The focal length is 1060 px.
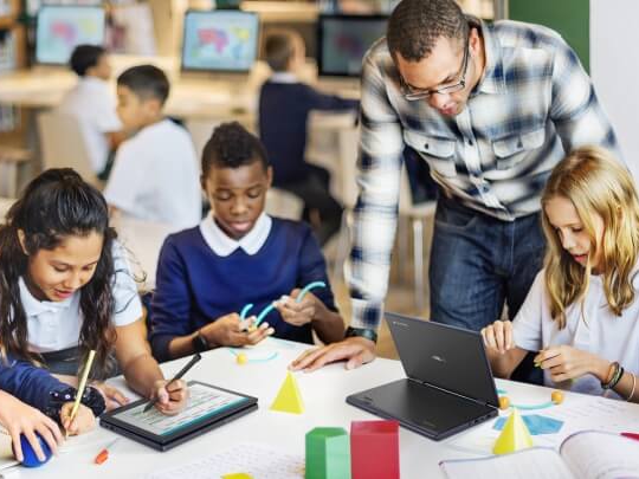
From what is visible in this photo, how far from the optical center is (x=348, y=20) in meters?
5.69

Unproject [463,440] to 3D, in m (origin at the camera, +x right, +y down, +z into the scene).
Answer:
(0.23, 0.32, 1.70)

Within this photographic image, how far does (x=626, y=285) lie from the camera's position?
6.64 feet

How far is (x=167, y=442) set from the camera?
1.71 metres

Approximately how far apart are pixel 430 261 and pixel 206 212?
87.7 inches

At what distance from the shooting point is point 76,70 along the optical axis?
527 centimetres

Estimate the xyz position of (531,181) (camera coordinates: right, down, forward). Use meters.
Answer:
(0.47, -0.13, 2.34)

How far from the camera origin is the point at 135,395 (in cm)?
201

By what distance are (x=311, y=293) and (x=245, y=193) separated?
294mm

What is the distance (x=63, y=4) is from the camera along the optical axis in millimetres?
6793

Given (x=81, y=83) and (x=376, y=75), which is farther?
(x=81, y=83)

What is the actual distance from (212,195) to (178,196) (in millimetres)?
1208

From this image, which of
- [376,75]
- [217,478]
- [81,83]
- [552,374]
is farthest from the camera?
[81,83]

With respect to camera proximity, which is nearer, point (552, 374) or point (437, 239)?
point (552, 374)

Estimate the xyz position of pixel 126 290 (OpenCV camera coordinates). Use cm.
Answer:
(-40, 10, 219)

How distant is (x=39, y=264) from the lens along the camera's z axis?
207cm

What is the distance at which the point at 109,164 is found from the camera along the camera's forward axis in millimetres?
4413

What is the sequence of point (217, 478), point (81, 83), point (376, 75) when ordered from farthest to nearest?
point (81, 83) → point (376, 75) → point (217, 478)

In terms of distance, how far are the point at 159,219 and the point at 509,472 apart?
2459 millimetres

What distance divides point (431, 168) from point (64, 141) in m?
2.87

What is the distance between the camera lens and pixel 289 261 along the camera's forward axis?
2.60m

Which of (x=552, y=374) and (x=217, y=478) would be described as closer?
(x=217, y=478)

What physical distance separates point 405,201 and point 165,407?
2.87 metres
